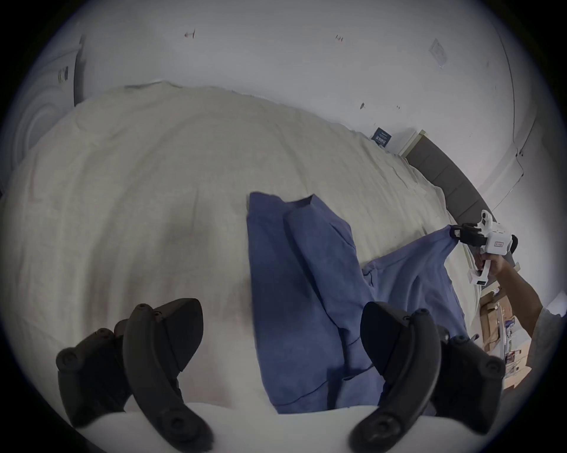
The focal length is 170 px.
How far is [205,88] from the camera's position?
430 millimetres

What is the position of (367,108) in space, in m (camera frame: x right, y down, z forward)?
(0.507, -0.721, 0.766)

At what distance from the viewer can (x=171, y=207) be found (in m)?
0.145

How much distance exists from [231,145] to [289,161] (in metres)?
0.104

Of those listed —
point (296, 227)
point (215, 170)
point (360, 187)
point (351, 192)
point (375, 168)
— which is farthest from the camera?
point (375, 168)

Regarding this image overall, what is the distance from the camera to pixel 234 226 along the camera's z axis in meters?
0.164

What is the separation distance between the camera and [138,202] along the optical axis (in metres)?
0.131

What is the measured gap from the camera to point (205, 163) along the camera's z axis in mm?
200

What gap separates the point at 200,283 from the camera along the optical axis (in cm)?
12.1

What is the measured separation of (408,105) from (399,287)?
1.279 meters

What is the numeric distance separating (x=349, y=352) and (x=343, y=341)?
13 millimetres

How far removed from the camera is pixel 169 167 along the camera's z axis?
0.562 feet

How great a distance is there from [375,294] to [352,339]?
0.071m

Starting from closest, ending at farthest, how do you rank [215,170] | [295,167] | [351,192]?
[215,170]
[295,167]
[351,192]

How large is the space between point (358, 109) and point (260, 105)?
26.37 inches

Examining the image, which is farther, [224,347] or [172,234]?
[172,234]

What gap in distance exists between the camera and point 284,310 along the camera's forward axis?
0.436 feet

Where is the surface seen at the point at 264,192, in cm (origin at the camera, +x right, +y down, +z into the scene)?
(-2.5, -4.4, 21.0)

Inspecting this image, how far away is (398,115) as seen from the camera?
2.654ft

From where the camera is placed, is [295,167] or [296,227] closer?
[296,227]

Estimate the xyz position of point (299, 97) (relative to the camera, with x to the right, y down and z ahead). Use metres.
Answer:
(0.077, -0.653, 0.675)

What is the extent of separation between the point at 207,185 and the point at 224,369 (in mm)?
186

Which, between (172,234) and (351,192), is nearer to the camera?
(172,234)
